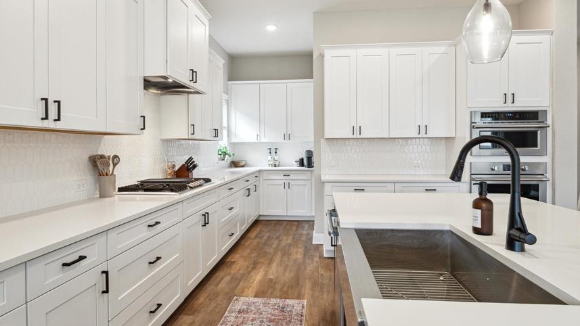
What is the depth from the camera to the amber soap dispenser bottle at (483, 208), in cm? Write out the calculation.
Edge pixels: (482, 181), (482, 235)
Physical size across the line of sight ≈ 20.9 cm
Size in pixels = 235 - 181 = 54 px
Focal length ≈ 340 px
Depth = focal length · physical size / size in pixels = 340 · 20.9 / 54 = 131.6 cm
